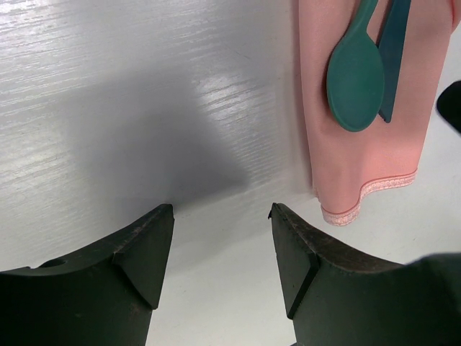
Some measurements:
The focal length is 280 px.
Q: Which way must you shift to be aligned with the teal spoon at pixel (356, 70): left or right?
A: right B: left
A: A
Q: Which way must you shift to be aligned with the teal utensil at pixel (392, 37): left or right?
A: right B: left
A: A
Q: The teal spoon at pixel (356, 70): how far in front of the fingers, along the direction the hand points?
A: 0.9 cm B: 0.4 cm C: 1.9 cm D: 4.1 cm
A: D
Q: How much approach distance remains between the fingertips and the teal utensil at pixel (392, 37)?
A: 3.0 cm B: 5.6 cm C: 19.9 cm D: 10.6 cm
A: B
